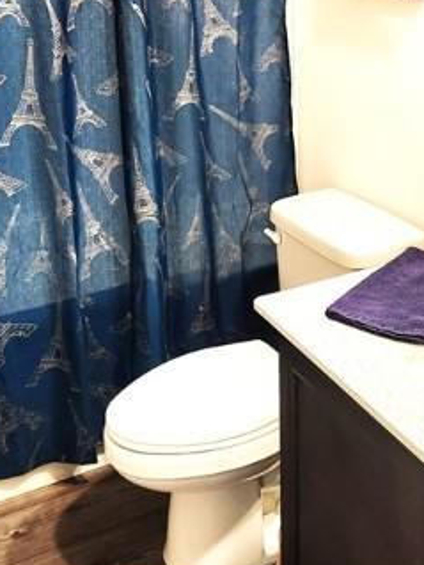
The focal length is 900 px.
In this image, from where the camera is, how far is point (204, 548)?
2.31 metres

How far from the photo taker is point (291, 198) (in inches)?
95.3

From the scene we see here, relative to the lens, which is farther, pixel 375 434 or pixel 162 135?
pixel 162 135

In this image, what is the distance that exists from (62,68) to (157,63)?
0.82ft

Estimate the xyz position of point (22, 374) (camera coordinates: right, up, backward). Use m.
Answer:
(-0.50, -0.23, -2.48)

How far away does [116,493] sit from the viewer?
2633 millimetres

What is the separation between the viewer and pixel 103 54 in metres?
2.20

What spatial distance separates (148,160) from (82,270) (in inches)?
13.4

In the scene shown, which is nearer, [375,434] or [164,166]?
[375,434]

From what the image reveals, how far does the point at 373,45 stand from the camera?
7.06 feet

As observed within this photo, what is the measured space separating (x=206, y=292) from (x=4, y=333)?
22.3 inches

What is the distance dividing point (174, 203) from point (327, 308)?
2.94ft

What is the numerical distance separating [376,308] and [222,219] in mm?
953

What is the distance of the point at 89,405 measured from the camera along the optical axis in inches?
102

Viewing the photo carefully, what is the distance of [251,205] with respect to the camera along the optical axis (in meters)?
2.57

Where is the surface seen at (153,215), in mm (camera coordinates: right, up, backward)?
(-153, 178, -2394)

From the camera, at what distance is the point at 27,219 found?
2323 mm

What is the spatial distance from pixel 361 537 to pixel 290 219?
90 centimetres

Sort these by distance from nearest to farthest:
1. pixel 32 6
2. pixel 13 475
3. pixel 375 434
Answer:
pixel 375 434 → pixel 32 6 → pixel 13 475

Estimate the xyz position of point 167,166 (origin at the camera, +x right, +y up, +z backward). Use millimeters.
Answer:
(-119, 314, -2423)

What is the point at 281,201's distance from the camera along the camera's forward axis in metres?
2.40

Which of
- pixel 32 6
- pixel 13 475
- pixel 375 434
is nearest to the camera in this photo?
pixel 375 434

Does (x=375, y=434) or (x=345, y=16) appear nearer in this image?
(x=375, y=434)
